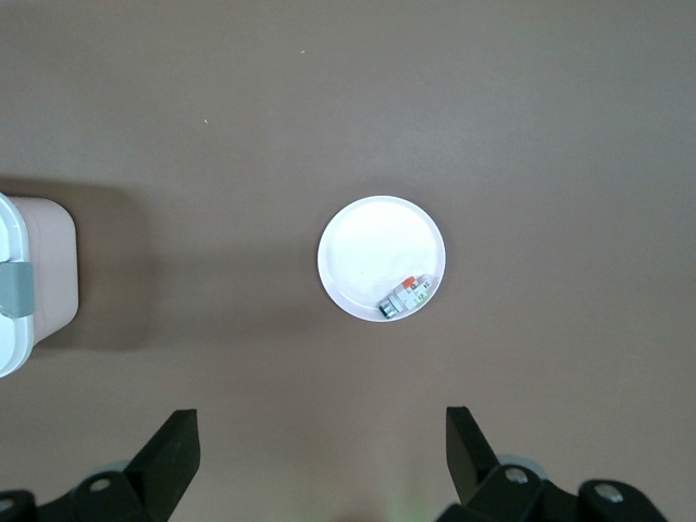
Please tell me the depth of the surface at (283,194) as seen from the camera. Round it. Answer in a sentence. Seen from the camera, the surface at (283,194) lies at a depth of 61 cm.
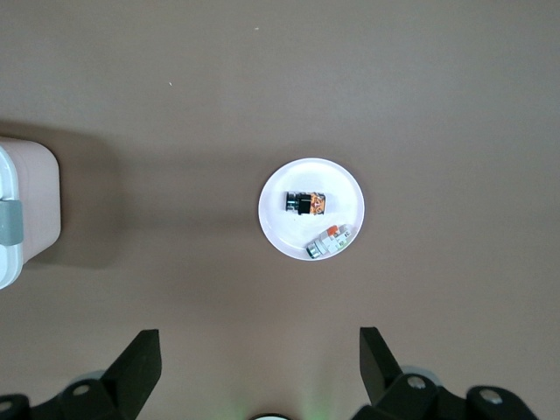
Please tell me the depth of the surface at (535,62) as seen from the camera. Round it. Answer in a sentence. Seen from the camera, the surface at (535,62) lies at a depth of 54 cm.
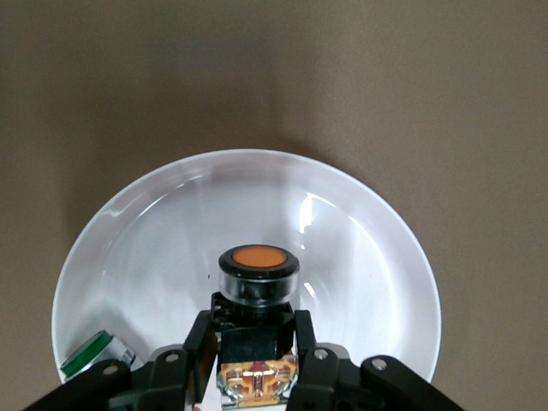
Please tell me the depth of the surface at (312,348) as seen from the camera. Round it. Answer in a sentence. Seen from the camera, the surface at (312,348) lies at a depth of 12 cm.
